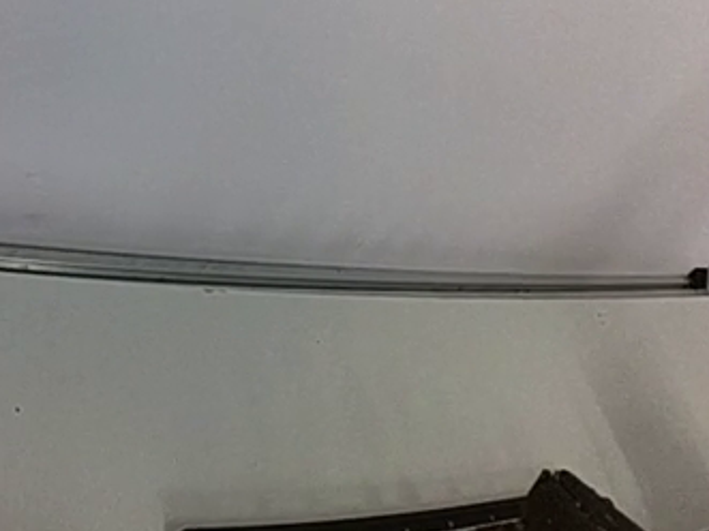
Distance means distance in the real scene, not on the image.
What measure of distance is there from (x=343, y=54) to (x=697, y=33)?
0.879 ft

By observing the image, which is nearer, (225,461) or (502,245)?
(225,461)

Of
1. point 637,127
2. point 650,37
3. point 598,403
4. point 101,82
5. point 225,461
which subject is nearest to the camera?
point 101,82

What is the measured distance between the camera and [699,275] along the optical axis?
83.2cm

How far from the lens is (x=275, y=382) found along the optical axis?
0.425m

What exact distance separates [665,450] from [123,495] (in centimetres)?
44.2

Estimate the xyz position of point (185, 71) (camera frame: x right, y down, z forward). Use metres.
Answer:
(-0.082, -0.095, 0.343)

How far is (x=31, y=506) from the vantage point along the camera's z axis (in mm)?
306

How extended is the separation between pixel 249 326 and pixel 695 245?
0.555 meters

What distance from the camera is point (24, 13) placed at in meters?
0.283

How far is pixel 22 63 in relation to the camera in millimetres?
304

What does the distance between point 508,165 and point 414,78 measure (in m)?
0.132

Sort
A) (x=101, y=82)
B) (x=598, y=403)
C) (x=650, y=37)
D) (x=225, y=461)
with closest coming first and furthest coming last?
(x=101, y=82), (x=225, y=461), (x=650, y=37), (x=598, y=403)

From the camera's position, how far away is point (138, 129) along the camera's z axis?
0.364 m

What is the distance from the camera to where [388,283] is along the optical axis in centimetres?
54.7

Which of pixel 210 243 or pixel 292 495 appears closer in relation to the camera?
pixel 292 495

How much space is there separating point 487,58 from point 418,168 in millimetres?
92

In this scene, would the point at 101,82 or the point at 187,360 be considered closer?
the point at 101,82

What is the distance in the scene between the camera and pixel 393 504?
0.413m

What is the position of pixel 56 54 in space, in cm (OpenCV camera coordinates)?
(-13.7, -9.7, 30.7)

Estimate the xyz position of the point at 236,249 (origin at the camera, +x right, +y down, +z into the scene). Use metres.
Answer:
(-0.078, -0.010, 0.479)

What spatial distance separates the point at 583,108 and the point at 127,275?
1.054ft

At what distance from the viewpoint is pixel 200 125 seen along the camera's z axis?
377 mm
